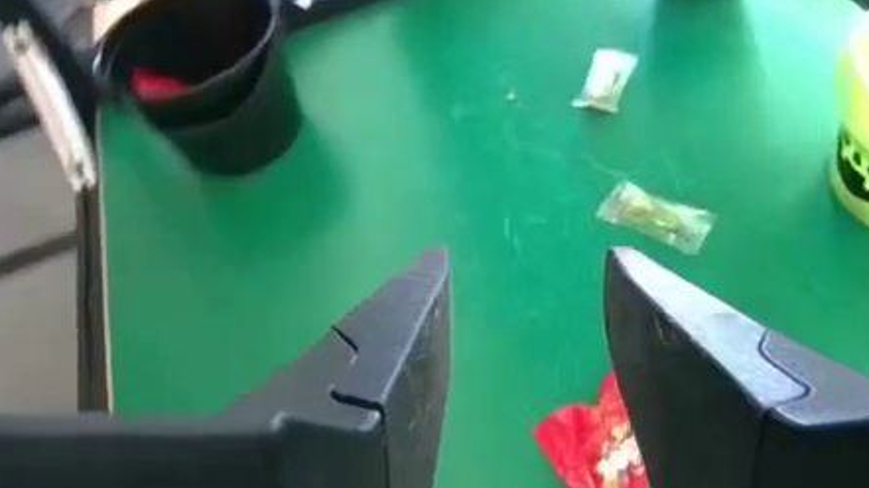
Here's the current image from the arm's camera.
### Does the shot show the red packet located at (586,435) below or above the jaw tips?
The red packet located at (586,435) appears below the jaw tips in the shot.

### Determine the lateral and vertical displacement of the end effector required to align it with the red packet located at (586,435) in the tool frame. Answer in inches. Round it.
Move 2 inches to the right and 9 inches down.

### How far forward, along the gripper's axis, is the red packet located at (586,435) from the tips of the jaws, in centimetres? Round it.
21 centimetres.

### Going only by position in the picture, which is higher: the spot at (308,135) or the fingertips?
In the picture, the spot at (308,135) appears higher than the fingertips.

